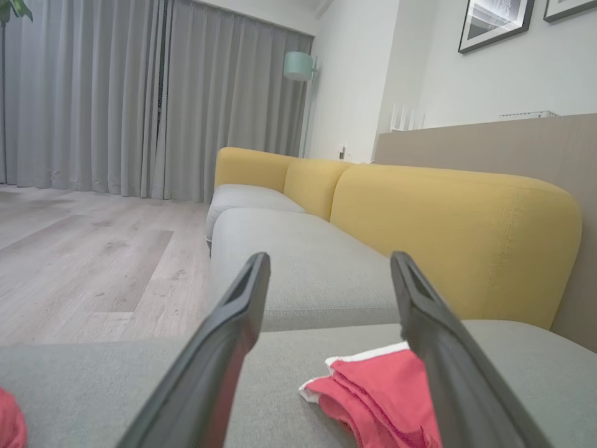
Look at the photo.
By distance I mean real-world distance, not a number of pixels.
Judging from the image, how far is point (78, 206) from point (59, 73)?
1.39 metres

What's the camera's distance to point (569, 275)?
0.75 metres

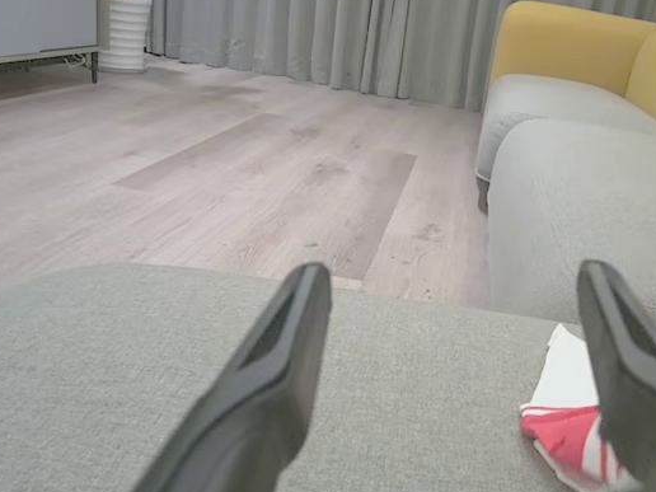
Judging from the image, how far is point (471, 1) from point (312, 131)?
1.50 metres

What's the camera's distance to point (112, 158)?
1.92 metres

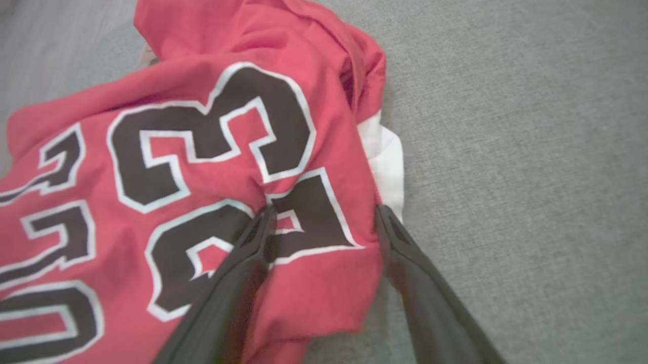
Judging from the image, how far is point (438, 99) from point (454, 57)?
0.03 metres

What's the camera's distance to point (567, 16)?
0.14 metres

